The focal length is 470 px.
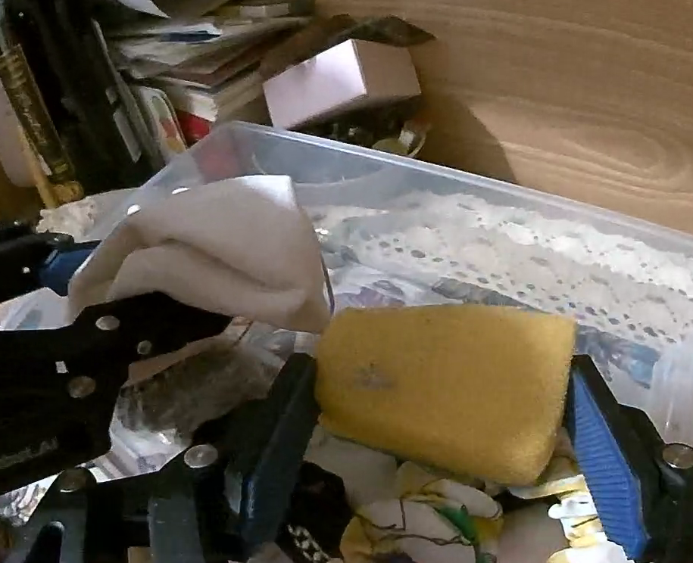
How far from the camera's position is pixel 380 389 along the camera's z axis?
110mm

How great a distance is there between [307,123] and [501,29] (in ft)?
0.427

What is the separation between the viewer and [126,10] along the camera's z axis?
248 mm

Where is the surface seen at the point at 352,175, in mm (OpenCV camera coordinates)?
(2, -50, 219)

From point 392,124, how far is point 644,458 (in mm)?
244

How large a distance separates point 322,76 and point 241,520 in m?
0.233

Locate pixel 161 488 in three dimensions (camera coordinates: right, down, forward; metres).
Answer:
(-0.035, 0.037, 0.074)

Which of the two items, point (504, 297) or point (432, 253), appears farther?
point (432, 253)

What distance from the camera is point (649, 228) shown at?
14.0cm

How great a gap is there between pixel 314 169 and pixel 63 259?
0.132 metres

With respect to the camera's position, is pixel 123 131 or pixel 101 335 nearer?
pixel 101 335

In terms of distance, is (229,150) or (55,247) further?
(229,150)

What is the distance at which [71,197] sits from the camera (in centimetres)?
27.6

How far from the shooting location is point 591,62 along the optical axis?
8.59 inches

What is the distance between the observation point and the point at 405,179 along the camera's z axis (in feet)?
0.644

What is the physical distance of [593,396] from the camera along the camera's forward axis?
8.8 centimetres

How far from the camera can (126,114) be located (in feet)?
0.919

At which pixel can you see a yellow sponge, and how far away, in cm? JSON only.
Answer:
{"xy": [441, 384], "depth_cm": 10.6}

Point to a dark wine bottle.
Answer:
(33, 51)
